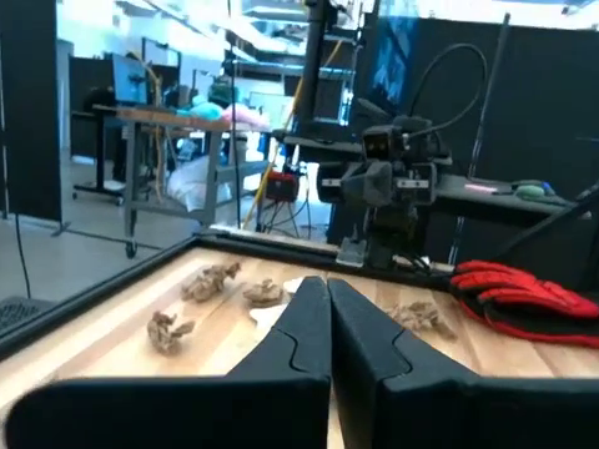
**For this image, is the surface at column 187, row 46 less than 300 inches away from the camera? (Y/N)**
Y

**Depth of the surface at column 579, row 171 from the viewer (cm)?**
221.2

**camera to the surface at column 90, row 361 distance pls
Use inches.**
16.2

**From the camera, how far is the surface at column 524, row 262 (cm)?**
78.7

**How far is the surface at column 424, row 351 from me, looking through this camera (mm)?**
66

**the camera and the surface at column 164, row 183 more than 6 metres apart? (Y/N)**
N

